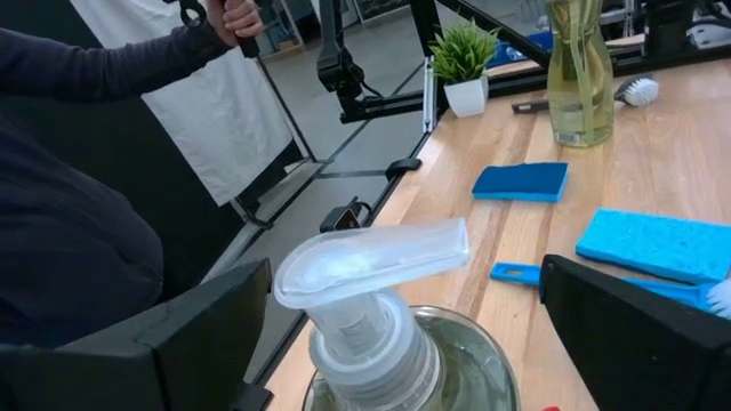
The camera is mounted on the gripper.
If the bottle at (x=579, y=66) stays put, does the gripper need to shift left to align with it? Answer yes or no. no
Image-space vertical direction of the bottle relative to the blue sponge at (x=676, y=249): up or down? up
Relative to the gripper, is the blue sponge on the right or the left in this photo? right
